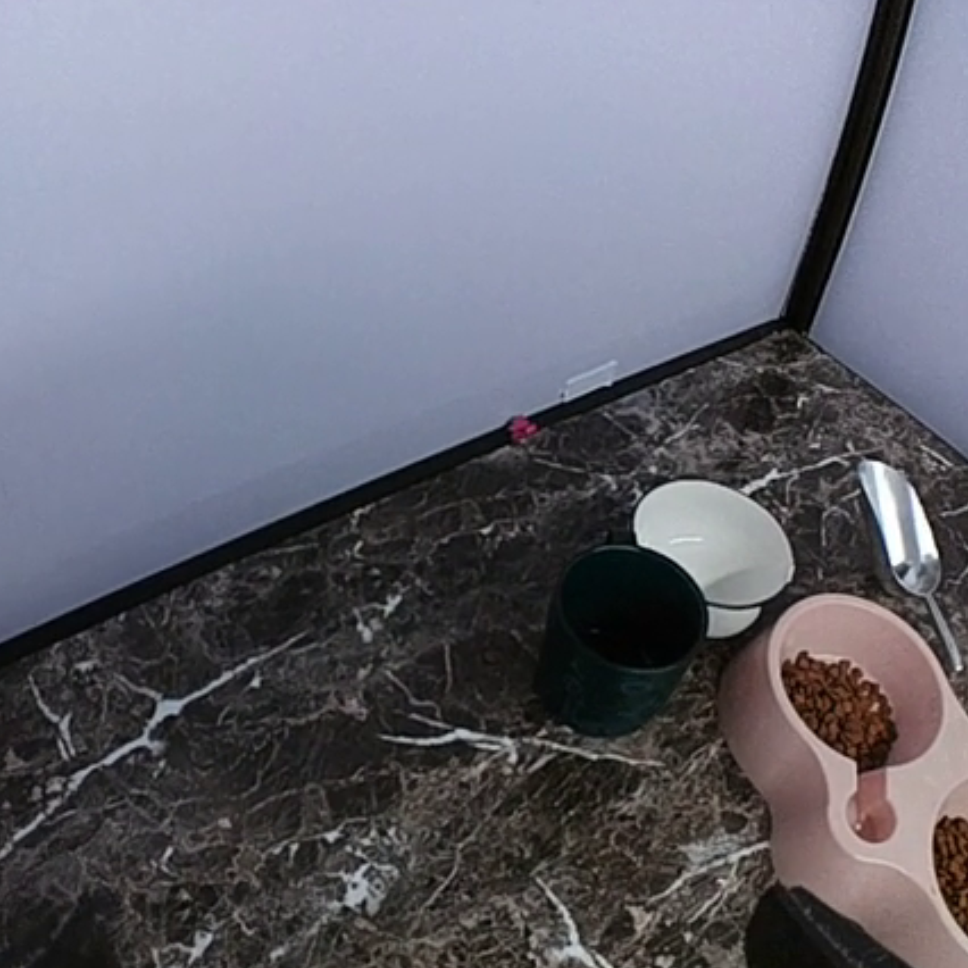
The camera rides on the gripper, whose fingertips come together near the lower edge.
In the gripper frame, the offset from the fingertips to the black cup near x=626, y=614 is 0.122 meters to the right, 0.144 meters down and 0.343 meters forward.
